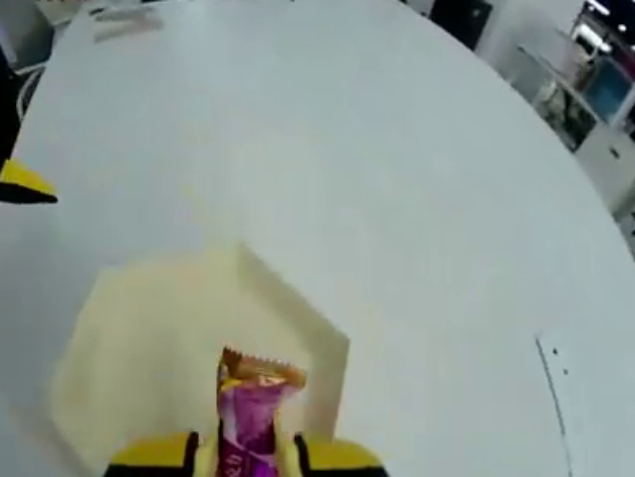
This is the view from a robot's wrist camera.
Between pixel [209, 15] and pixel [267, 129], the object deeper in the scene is pixel [209, 15].
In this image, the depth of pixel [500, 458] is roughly 24.8 centimeters.
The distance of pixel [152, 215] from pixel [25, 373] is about 18.7 centimeters.
